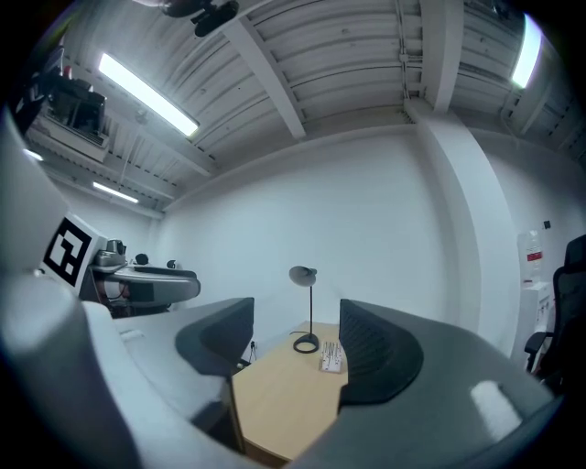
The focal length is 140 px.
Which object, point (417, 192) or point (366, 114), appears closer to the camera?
point (417, 192)

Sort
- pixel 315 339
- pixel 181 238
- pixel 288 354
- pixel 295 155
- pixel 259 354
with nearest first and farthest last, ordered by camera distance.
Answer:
pixel 288 354, pixel 315 339, pixel 259 354, pixel 295 155, pixel 181 238

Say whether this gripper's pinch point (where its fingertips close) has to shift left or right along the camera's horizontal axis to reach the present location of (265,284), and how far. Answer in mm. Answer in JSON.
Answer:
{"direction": "left", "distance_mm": 281}

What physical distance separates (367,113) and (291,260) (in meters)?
1.858

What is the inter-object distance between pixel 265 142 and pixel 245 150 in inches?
14.08

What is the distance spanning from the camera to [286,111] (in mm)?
1131

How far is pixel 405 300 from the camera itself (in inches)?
31.45

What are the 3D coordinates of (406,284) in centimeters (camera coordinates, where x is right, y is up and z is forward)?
(82.8, -37.4, 82.7)

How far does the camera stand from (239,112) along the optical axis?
134.2 cm

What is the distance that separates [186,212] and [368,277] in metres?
3.349

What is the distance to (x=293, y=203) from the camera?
1406mm

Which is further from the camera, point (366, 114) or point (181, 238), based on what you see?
point (181, 238)

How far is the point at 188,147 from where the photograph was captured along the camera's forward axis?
1.633m

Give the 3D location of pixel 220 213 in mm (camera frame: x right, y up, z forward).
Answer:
(-1099, 298, 1908)

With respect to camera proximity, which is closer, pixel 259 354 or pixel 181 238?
pixel 259 354

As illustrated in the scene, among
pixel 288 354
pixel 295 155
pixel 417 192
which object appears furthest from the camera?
pixel 295 155

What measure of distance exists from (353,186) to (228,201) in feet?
5.495

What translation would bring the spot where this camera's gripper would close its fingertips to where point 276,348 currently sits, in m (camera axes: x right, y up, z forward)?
(-0.085, -0.566, 0.513)

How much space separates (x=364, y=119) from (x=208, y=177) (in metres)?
2.567

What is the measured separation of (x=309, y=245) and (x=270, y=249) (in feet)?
1.367

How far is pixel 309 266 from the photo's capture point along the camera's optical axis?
3.877ft

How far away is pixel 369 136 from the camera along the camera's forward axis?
122.2 cm

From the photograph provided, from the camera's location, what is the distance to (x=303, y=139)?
4.721 ft

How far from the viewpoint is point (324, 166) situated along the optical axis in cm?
136.4

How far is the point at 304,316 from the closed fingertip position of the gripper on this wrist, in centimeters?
117.6

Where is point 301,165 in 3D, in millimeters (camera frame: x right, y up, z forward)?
(87, 787, 1492)

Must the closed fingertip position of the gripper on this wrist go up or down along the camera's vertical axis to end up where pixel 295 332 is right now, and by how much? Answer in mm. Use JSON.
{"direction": "down", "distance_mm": 620}
